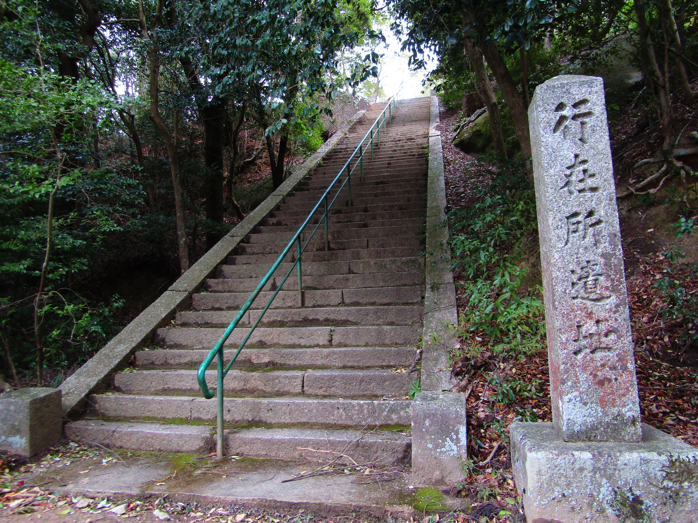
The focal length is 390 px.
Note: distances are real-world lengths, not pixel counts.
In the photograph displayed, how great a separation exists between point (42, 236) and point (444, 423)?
542 cm

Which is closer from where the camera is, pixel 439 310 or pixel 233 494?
pixel 233 494

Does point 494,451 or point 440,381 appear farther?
point 440,381

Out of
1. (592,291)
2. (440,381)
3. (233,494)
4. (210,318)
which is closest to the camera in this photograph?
(592,291)

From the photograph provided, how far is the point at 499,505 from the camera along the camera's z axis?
2.21m

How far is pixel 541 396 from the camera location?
9.48 ft

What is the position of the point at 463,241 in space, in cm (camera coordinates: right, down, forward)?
(130, -23, 445)

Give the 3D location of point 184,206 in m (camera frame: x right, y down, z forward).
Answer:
(-3.64, -1.22, 8.70)

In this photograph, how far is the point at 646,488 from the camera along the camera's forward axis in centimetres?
190

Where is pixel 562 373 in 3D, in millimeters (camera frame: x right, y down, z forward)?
(1124, 592, 2076)

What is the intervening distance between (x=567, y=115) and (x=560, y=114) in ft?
0.11

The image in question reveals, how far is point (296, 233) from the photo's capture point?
16.0 ft

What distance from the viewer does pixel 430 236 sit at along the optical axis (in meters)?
5.35

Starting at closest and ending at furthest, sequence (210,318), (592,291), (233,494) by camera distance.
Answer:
1. (592,291)
2. (233,494)
3. (210,318)

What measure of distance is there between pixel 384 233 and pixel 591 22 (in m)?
4.35

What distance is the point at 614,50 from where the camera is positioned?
6.10 meters

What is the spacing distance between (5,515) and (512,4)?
18.2ft

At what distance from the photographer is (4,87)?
13.4 feet

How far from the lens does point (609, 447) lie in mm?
1958

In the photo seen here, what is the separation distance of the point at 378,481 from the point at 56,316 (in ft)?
18.0

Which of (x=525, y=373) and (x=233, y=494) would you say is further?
(x=525, y=373)

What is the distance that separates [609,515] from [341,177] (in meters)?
7.93

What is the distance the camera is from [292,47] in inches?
174
